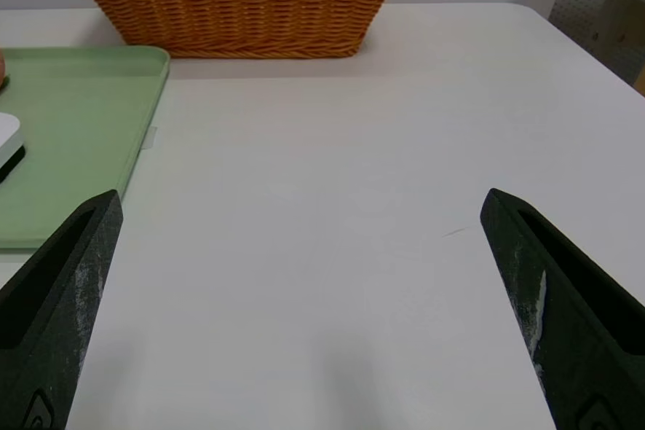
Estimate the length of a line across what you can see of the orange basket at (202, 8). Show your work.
Real span ≈ 24.2 cm
Edge pixels: (102, 9), (378, 9)
Apparent span = 378 - 102 = 276 px
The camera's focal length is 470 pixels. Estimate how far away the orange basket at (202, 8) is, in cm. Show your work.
Distance = focal length × real span / apparent span = 470 × 24.2 / 276 = 41.2 cm
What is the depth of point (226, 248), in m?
0.266
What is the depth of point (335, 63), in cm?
44.7
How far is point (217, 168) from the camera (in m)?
0.323
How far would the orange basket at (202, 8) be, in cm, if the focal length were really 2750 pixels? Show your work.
Distance = focal length × real span / apparent span = 2750 × 24.2 / 276 = 241.1 cm
